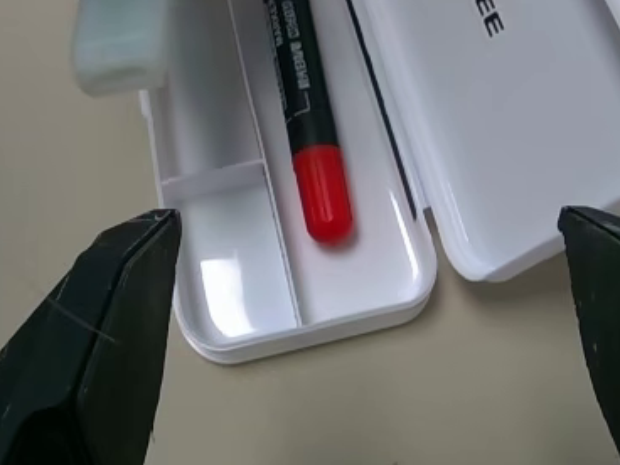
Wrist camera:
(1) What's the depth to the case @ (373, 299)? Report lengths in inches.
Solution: 8.8
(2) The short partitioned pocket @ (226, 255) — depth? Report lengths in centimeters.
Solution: 22.9
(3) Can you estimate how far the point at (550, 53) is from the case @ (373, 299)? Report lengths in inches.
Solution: 3.7
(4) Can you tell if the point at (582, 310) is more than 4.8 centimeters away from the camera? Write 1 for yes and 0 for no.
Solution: 1
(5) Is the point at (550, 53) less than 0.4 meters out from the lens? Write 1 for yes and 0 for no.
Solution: 1
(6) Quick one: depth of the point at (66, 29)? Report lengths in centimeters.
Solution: 26.5
